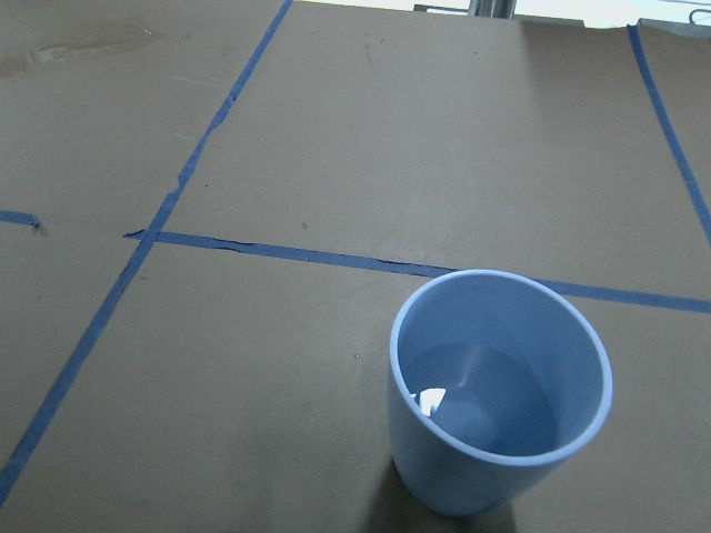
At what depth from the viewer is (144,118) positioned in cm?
45.4

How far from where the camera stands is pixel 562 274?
0.346 metres

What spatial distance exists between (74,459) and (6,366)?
77mm

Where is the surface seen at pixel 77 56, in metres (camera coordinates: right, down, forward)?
(-0.286, -0.213, 0.523)

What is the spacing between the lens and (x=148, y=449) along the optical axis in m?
0.261

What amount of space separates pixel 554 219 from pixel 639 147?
0.134 meters

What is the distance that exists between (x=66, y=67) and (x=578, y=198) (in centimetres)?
49.5

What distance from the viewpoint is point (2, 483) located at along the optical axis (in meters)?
0.248

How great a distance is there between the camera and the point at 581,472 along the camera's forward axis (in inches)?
10.20

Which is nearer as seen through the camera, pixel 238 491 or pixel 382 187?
pixel 238 491

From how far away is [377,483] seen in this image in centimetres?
25.3

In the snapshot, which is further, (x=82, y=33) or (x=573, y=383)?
(x=82, y=33)

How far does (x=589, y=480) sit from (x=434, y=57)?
431 millimetres

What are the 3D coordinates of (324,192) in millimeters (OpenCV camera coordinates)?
(-25, -56, 395)

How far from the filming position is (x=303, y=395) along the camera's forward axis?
0.929ft

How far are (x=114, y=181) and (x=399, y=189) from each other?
22.1cm

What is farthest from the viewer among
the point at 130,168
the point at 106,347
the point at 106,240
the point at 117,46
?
the point at 117,46

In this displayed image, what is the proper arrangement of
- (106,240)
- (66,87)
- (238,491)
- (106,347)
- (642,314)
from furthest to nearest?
(66,87) > (106,240) > (642,314) > (106,347) > (238,491)

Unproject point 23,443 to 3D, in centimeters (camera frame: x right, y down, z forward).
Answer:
(-17.0, 9.1, 26.1)

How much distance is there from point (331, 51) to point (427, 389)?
40.7cm

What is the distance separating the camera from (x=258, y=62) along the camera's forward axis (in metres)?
0.522

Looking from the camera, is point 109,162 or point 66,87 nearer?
point 109,162

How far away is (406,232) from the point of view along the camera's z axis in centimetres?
36.8
